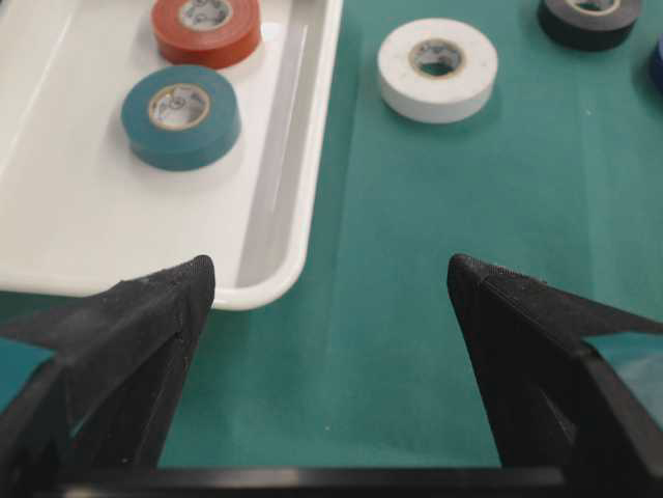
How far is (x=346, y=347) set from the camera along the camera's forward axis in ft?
1.127

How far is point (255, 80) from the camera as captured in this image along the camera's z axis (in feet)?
1.452

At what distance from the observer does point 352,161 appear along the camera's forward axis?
1.329 ft

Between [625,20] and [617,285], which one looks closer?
[617,285]

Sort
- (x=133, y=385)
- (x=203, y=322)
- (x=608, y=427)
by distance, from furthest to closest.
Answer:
(x=203, y=322), (x=133, y=385), (x=608, y=427)

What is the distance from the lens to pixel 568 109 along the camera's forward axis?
42.1 centimetres

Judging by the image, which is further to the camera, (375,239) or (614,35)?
(614,35)

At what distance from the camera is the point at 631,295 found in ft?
1.158

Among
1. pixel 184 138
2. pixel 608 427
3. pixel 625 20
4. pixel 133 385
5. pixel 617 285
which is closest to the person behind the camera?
pixel 608 427

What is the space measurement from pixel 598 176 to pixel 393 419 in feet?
0.637

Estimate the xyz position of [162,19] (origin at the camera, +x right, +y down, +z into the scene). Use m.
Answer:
(-0.107, -0.150, 0.439)

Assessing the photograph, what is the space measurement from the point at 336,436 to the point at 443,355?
6.9 centimetres

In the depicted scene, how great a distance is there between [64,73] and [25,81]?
0.027 meters

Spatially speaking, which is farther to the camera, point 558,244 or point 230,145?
point 230,145

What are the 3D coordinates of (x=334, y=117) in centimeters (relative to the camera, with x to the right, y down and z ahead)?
(0.8, -8.1, 42.4)

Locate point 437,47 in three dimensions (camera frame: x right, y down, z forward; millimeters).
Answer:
(76, -129, 434)

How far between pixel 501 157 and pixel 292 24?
179 mm

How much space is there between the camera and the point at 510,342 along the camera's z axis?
0.125 metres

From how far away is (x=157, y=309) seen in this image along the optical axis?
0.124 m

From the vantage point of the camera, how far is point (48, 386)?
0.089 metres

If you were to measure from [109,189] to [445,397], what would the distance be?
0.760 ft

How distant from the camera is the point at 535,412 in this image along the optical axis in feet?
0.424

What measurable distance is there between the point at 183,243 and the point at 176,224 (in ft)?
0.045
